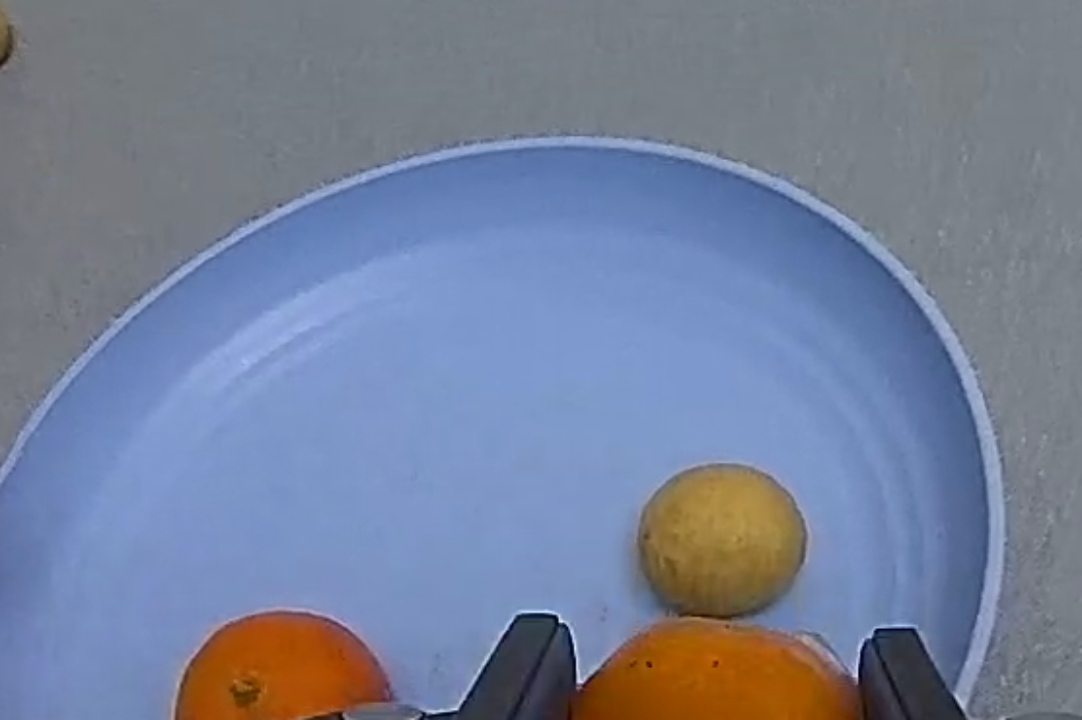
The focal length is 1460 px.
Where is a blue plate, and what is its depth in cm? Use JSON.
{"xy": [413, 403], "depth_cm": 29.6}
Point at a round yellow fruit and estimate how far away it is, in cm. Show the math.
Pixel: (726, 536)
Endpoints: (639, 540), (806, 540)
Size in the image = 806 - 639 = 167 px
Real size: about 2.8 cm
Depth = focal length * real size / size in the image = 1460 * 2.8 / 167 = 24.5 cm
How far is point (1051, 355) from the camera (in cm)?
27.9
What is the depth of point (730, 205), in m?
0.292
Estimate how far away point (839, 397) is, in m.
0.271
